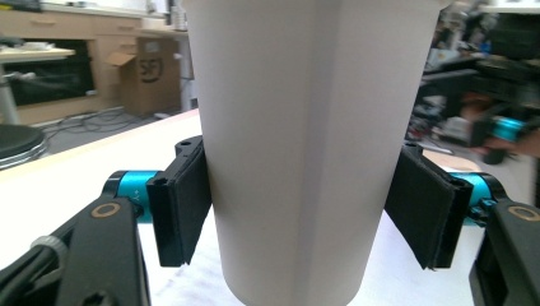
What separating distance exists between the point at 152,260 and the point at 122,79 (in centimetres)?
254.2

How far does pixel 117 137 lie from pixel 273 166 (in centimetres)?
45.6

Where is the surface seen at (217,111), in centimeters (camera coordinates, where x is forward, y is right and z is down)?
(7.2, -1.4, -1.1)

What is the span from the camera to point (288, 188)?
7.2cm

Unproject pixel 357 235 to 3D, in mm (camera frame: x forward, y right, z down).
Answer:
(85, 27, 25)

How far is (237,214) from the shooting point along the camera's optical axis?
0.083m

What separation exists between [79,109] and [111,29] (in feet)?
2.426

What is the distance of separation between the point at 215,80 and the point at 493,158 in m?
0.342

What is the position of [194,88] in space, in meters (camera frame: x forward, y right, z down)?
(2.175, -0.598, -0.506)

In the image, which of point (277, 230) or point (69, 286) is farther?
point (277, 230)

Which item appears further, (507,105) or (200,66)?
(507,105)

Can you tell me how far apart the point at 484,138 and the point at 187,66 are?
216.8cm

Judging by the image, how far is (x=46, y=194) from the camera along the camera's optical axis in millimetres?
280

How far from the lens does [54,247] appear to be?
0.200 feet

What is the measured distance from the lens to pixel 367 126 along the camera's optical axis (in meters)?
0.067

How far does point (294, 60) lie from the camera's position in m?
0.058

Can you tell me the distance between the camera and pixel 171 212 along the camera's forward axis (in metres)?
0.073

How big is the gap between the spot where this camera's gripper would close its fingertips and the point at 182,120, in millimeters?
451

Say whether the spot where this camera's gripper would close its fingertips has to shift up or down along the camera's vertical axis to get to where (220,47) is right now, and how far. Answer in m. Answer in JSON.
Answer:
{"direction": "up", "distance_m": 0.032}

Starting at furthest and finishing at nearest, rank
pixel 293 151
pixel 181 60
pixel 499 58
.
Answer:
pixel 181 60 → pixel 499 58 → pixel 293 151

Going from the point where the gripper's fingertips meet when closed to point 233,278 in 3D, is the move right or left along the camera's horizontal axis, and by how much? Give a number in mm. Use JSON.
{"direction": "left", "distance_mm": 22}

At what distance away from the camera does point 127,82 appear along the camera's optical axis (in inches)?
91.98

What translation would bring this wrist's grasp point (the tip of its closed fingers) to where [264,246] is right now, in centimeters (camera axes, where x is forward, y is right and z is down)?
(-3.1, -1.1, 2.0)

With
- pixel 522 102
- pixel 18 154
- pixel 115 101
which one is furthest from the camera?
pixel 115 101

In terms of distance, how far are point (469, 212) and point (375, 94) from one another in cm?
4.2

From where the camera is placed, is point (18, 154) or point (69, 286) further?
point (18, 154)

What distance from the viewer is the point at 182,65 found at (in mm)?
2088
